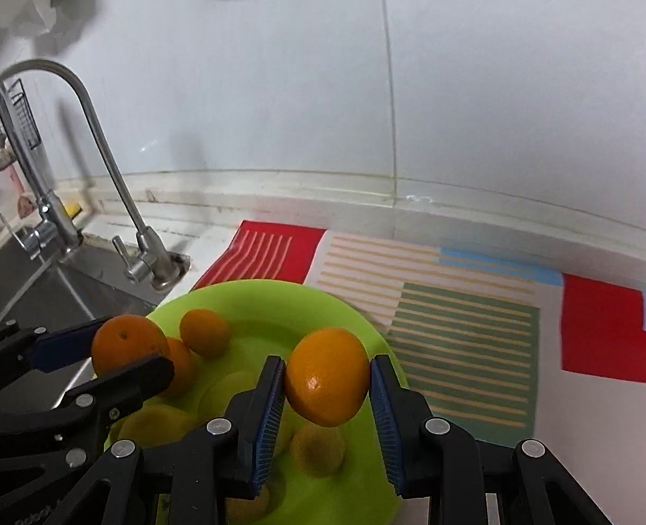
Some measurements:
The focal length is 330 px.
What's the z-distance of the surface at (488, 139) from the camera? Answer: approximately 7.8 in
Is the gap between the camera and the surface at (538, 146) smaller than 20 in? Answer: yes
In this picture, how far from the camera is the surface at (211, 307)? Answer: approximately 9.2 in
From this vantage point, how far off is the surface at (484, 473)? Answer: approximately 2.4 in
